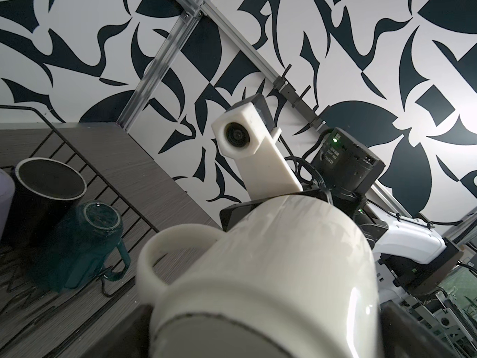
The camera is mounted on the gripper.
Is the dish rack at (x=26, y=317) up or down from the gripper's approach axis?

down

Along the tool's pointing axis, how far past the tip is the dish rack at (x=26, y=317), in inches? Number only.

5

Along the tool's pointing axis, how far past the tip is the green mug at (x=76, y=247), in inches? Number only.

7

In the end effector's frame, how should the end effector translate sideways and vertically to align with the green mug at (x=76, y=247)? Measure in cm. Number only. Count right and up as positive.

[-24, -11]

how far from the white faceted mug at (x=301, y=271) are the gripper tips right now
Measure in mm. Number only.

35

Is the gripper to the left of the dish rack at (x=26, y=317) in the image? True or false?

False.

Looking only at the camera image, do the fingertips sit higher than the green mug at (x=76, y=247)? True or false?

False.

